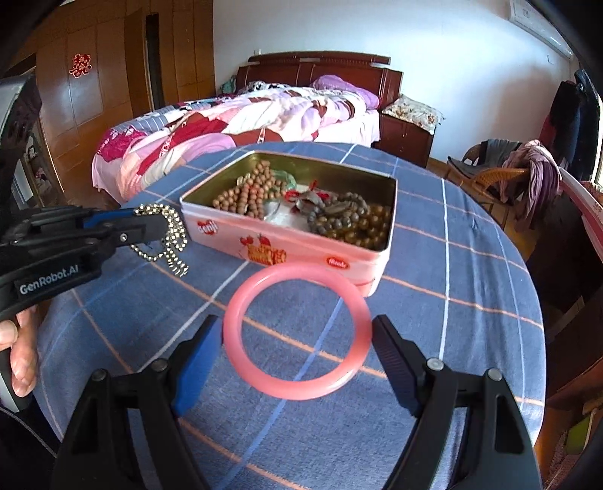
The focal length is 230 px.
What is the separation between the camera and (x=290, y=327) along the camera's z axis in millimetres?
159

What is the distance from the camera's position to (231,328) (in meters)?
0.110

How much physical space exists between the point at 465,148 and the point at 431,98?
609 millimetres

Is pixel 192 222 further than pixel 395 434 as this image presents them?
Yes

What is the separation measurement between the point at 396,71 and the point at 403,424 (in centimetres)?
244.6

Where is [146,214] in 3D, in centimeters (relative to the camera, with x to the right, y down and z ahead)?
(-10.4, -3.0, 13.7)

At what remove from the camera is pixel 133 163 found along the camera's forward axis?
30.07 inches

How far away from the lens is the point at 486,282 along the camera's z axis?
6.99 inches

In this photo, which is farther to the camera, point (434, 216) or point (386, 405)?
point (434, 216)

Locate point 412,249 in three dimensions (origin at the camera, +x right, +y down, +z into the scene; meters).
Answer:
(0.122, -0.008, 0.218)

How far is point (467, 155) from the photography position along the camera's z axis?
3.444ft

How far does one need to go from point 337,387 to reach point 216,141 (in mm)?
707

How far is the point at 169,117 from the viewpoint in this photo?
1.015m

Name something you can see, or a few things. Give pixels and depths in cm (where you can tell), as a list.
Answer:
- blue checked tablecloth [452,301]: 16.8 cm
- pink bangle [297,331]
- tin [286,248]: 17.6 cm

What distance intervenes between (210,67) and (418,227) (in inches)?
152.59

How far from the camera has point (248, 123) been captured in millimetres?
820

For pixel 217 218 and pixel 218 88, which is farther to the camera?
pixel 218 88

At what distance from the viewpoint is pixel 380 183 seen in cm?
25.3
